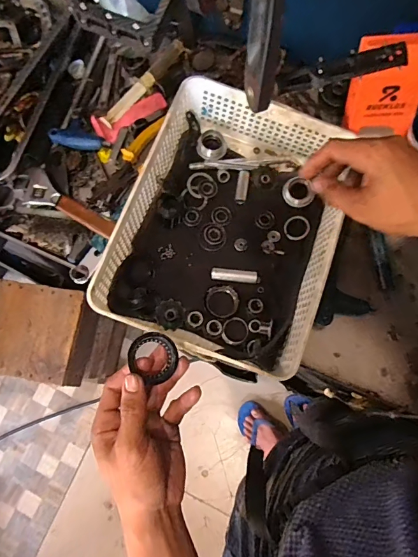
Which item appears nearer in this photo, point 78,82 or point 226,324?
point 226,324

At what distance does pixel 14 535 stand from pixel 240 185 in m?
1.398

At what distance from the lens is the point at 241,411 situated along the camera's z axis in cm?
129.9

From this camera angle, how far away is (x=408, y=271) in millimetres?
535

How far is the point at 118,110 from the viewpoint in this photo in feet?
2.001

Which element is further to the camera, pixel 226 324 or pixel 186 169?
pixel 186 169

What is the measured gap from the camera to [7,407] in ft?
4.545

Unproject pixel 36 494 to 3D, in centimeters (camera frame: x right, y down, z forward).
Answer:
(-57.9, 72.6, 132.0)

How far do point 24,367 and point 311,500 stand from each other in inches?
34.50

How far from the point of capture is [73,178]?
0.614 m

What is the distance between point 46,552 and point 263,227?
4.416 feet

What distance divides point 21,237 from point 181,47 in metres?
0.396

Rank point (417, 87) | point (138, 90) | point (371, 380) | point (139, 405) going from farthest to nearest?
point (138, 90)
point (371, 380)
point (417, 87)
point (139, 405)

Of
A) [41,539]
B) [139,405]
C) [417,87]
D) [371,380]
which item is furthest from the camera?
[41,539]

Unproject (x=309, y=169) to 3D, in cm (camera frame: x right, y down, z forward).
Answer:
(10.0, -10.9, 39.3)

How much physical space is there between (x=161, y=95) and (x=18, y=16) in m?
0.262

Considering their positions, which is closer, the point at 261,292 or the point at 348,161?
the point at 348,161

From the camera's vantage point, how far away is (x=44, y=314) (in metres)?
1.029

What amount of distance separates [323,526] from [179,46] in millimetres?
669

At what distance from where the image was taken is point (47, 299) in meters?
1.039

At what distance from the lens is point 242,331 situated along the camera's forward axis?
501 mm

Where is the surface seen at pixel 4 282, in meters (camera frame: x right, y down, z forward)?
(-0.561, 0.011, 1.079)

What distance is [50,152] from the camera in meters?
0.630
